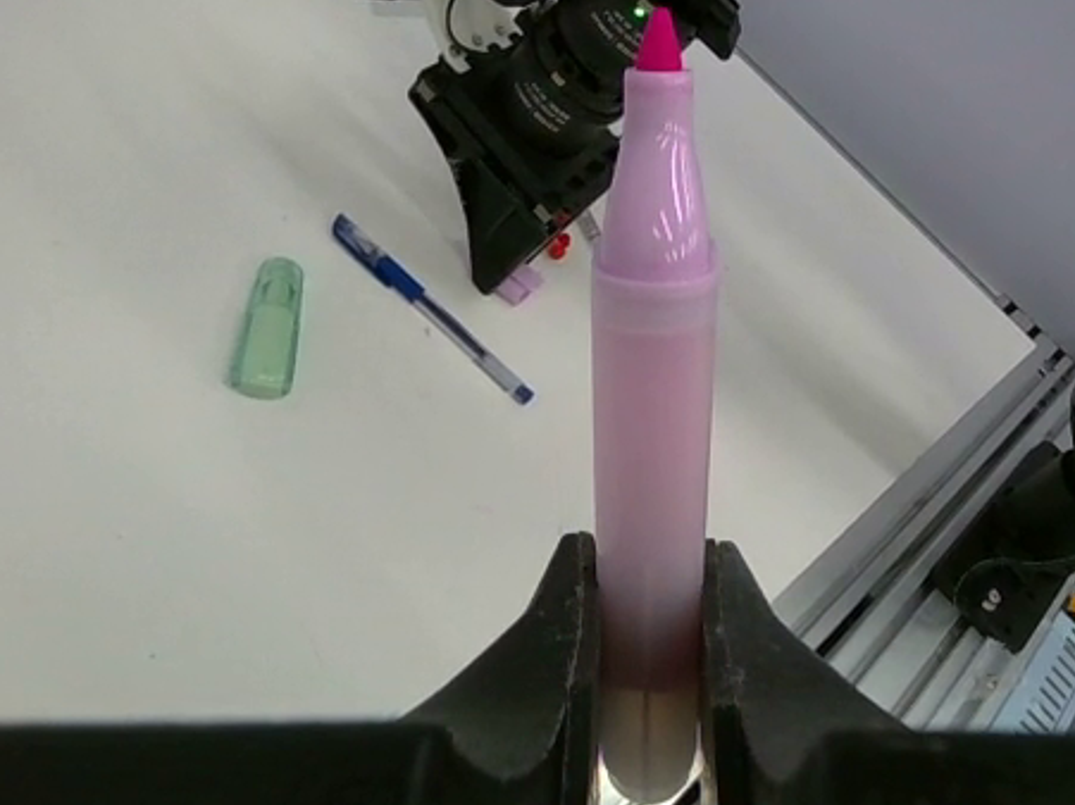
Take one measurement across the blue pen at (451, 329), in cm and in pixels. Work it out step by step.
Physical span ~ 14.8 cm
Edge pixels: (333, 221), (530, 402)
Span in pixels = sqrt((530 - 333)**2 + (402 - 221)**2) = 268 px
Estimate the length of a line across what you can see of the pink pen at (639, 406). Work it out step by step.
Physical span ~ 1.4 cm
Edge pixels: (594, 406), (711, 406)
Span in pixels = 711 - 594 = 117 px
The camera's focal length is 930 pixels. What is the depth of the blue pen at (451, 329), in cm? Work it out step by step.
Distance = focal length * physical span / span in pixels = 930 * 14.8 / 268 = 51.4 cm
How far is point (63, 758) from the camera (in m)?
0.03
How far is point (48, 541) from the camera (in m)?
0.36
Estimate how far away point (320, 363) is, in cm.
46.0
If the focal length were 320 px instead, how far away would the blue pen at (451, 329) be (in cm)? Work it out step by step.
Distance = focal length * physical span / span in pixels = 320 * 14.8 / 268 = 17.7 cm
